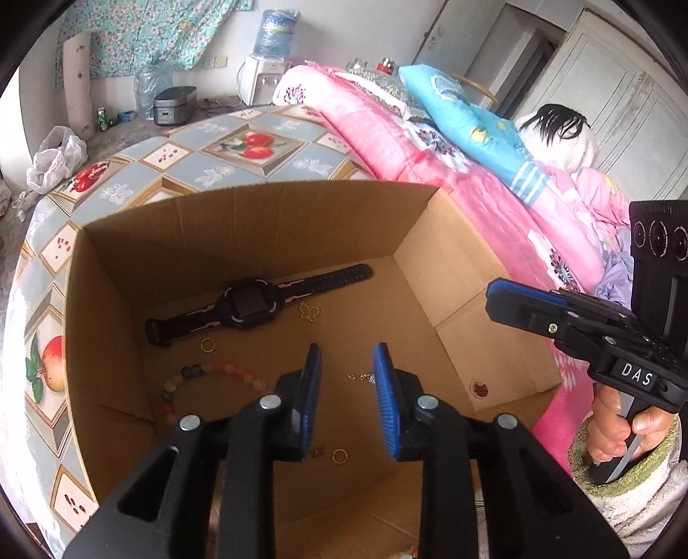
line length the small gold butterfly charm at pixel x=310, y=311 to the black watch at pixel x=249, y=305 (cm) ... 5.7
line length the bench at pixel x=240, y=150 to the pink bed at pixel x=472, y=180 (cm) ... 44.2
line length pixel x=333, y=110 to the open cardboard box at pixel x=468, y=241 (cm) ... 51.5
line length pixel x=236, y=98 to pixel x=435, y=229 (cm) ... 195.7
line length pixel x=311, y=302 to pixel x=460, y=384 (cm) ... 18.0
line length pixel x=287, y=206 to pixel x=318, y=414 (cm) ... 16.3
